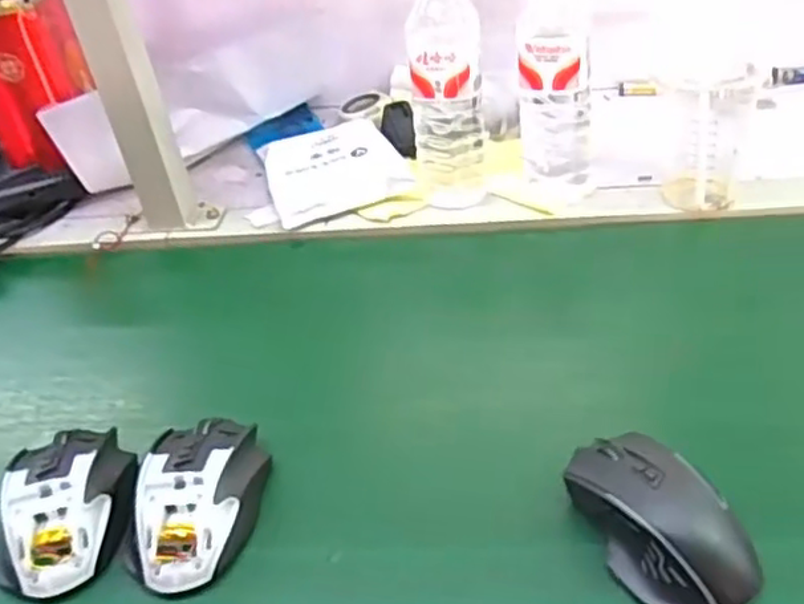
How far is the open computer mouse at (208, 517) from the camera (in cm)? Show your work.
Endpoints: (200, 420), (200, 589)
True size ≈ 10.2 cm
Size in the image = 589 − 420 = 169 px
Focal length ≈ 780 px
Depth = focal length × true size / size in the image = 780 × 10.2 / 169 = 47.1 cm
